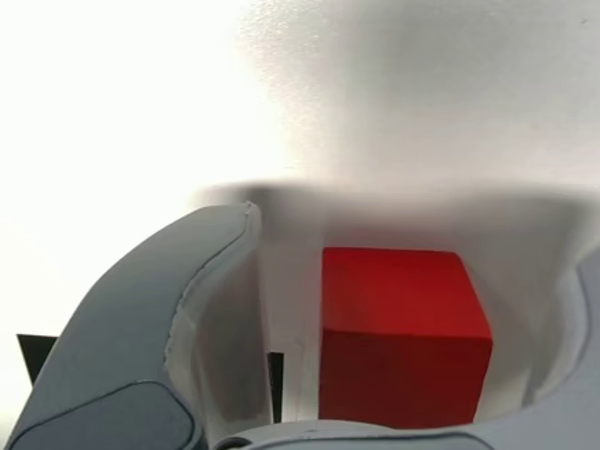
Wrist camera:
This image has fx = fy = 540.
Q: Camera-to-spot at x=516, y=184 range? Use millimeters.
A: 152 millimeters
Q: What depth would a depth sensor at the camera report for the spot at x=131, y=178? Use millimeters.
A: 155 millimeters
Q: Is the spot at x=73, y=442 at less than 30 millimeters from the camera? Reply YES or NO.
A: NO
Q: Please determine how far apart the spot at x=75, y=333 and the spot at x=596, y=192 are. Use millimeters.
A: 137 millimeters
